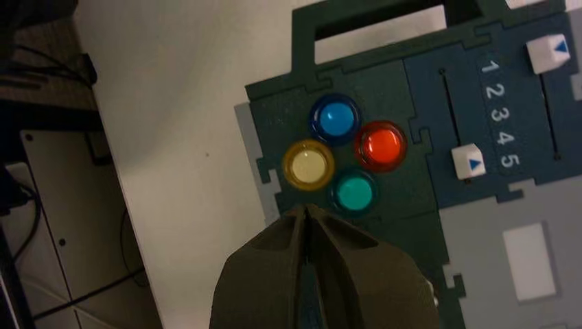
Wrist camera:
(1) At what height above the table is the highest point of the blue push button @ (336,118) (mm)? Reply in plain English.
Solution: Its top is 95 mm up.
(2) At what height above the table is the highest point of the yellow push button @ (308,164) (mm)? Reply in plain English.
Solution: It reaches 93 mm.
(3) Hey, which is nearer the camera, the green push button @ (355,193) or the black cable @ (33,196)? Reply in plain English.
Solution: The green push button is closer.
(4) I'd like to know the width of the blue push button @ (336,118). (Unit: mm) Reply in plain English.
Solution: Around 21 mm, I'd say.
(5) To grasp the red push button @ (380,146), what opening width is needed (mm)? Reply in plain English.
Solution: Approximately 30 mm.
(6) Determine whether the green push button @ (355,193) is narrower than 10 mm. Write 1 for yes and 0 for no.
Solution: 0
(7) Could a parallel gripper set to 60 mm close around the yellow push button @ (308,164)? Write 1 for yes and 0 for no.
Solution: 1
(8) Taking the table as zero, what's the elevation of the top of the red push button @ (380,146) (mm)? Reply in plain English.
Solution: Its top is 94 mm up.
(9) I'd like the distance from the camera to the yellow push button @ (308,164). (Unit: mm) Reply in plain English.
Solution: Close to 181 mm.
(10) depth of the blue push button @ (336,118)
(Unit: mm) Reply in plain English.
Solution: It's 176 mm away.
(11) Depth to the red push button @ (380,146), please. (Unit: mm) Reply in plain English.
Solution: About 177 mm.
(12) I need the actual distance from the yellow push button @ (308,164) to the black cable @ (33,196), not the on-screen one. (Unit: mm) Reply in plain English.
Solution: Estimated: 384 mm.
